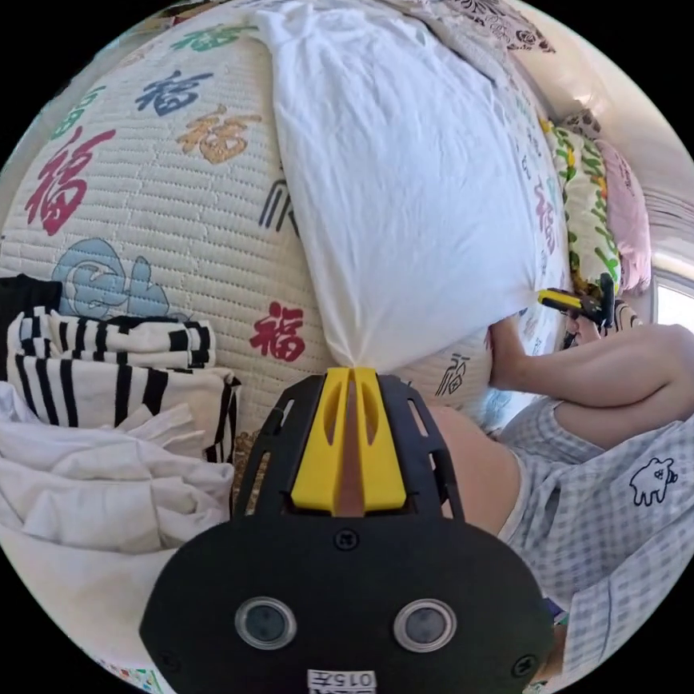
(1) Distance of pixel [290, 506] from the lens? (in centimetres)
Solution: 6
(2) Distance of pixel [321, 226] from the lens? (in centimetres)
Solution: 21
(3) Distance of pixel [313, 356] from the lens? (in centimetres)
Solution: 24
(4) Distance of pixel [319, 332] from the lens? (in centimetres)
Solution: 24
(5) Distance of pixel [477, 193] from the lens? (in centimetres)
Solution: 31
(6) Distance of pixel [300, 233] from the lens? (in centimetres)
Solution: 21
